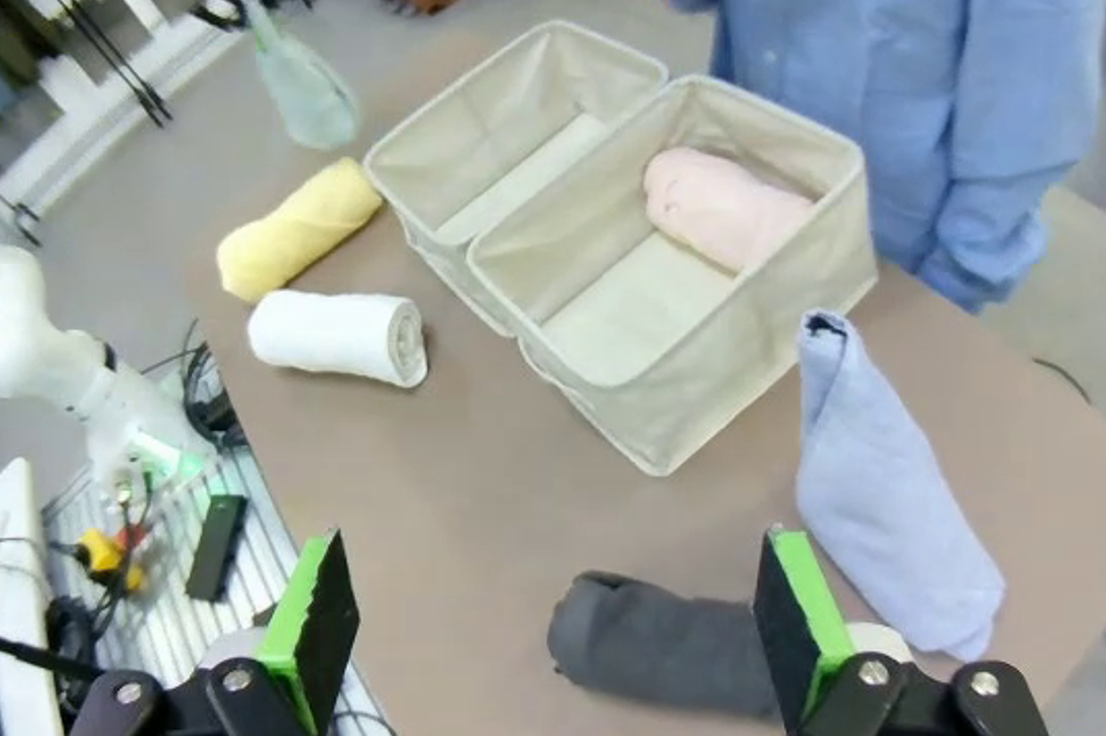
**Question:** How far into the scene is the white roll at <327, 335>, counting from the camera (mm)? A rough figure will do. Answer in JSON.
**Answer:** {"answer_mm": 747}

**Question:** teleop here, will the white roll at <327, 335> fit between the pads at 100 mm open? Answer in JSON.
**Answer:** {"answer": true}

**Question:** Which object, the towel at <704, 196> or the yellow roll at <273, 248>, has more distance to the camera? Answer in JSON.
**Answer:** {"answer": "yellow roll"}

